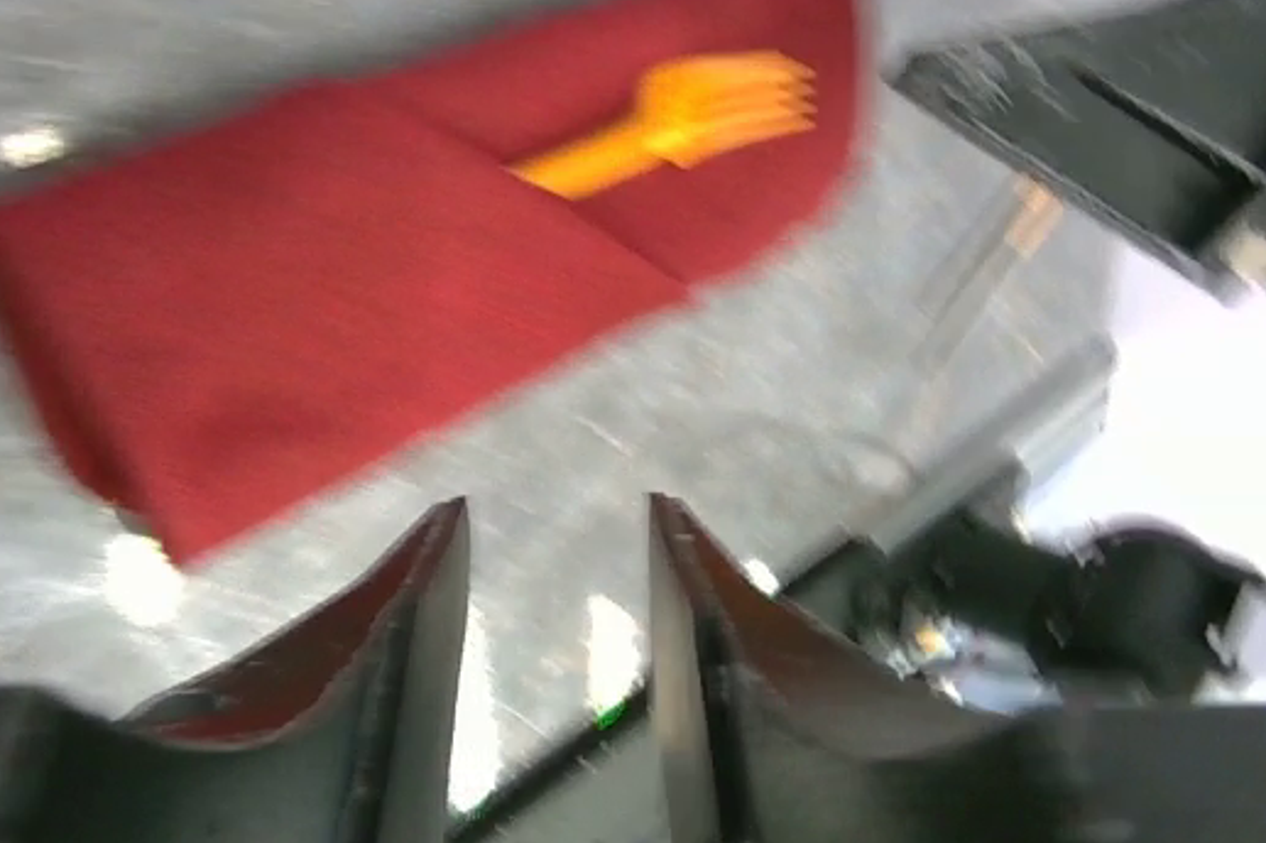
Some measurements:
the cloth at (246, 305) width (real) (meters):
0.08
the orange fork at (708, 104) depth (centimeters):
26
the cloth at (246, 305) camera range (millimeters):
189
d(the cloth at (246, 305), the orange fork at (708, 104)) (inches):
6
